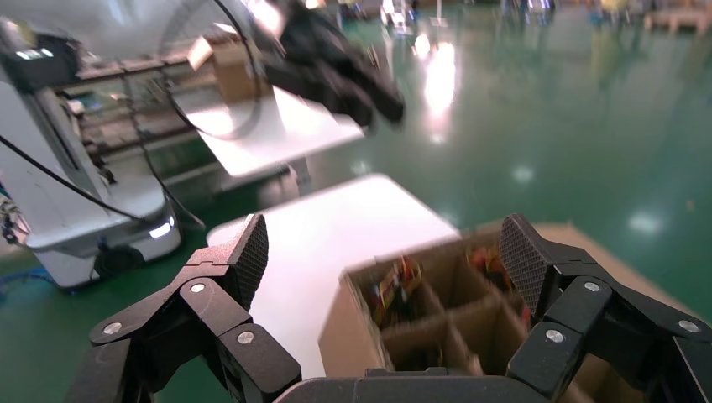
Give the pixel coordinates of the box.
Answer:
[420, 311]

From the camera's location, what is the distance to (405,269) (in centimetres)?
46.6

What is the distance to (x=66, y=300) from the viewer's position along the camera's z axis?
1.45m
